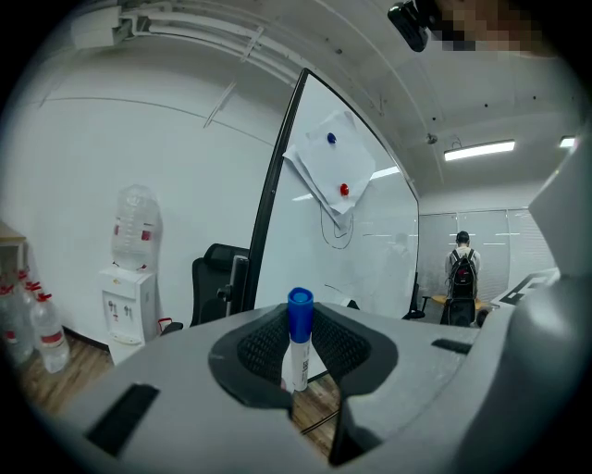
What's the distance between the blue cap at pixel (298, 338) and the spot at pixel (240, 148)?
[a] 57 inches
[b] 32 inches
a
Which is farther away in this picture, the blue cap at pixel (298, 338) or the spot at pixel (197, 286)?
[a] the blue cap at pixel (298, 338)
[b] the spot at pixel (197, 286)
b
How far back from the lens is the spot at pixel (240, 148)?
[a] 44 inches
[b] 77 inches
a
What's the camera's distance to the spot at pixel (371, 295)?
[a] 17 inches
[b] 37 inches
a
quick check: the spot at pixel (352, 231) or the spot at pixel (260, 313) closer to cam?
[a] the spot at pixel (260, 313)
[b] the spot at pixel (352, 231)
a
